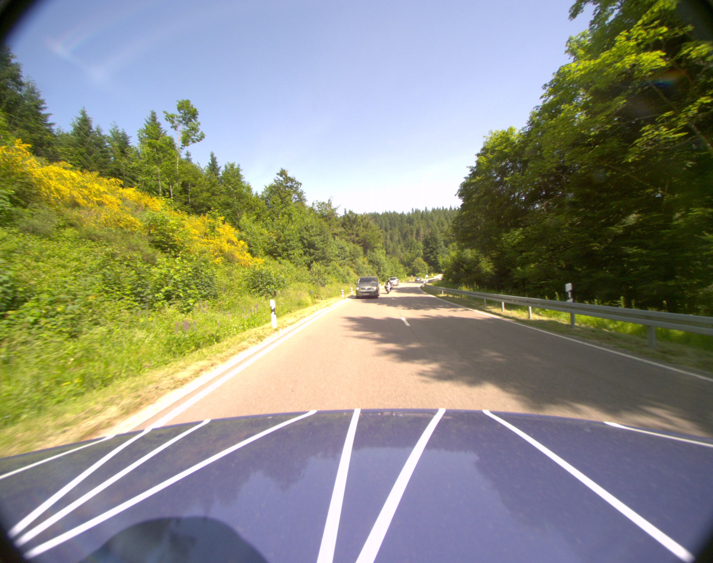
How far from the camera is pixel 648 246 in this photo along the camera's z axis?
971cm

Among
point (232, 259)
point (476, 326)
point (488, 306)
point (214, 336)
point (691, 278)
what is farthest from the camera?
point (232, 259)

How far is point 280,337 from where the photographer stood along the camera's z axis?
25.7ft

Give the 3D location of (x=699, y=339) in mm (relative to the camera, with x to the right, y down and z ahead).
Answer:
(5889, 946, 4316)

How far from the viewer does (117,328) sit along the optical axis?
724 cm

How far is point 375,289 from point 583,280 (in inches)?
540

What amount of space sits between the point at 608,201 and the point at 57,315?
18791 mm

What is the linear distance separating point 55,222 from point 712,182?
2567 cm

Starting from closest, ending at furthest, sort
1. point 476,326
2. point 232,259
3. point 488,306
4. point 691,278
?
point 476,326 < point 691,278 < point 488,306 < point 232,259

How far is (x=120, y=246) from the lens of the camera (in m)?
12.1

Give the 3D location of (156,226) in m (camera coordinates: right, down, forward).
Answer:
(-12.54, -3.57, 15.62)

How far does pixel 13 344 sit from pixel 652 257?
17.7m

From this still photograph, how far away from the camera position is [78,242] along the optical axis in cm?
1178

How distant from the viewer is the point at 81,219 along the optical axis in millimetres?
13827

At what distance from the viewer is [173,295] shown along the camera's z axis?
10.0 meters

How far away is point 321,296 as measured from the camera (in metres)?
23.1

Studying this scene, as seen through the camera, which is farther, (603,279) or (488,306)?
(488,306)

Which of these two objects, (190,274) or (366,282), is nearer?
(190,274)

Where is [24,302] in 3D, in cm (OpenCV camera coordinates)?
(-815, 45, 612)

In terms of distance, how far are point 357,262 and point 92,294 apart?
1992 inches

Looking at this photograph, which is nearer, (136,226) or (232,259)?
(136,226)

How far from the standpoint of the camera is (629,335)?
24.5 ft

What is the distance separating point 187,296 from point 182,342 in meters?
5.34
